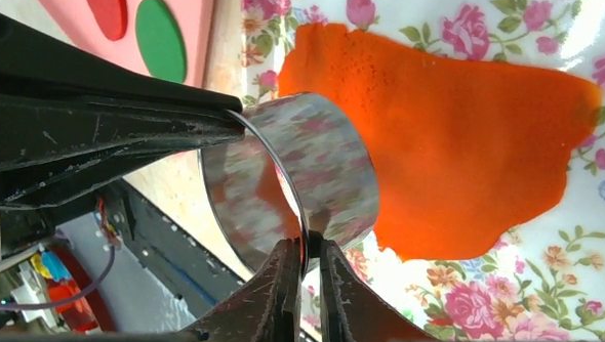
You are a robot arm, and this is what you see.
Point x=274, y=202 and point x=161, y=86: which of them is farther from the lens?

Point x=274, y=202

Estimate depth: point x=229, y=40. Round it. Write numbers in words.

Twenty-seven centimetres

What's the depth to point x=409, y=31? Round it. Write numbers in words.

Eighteen centimetres

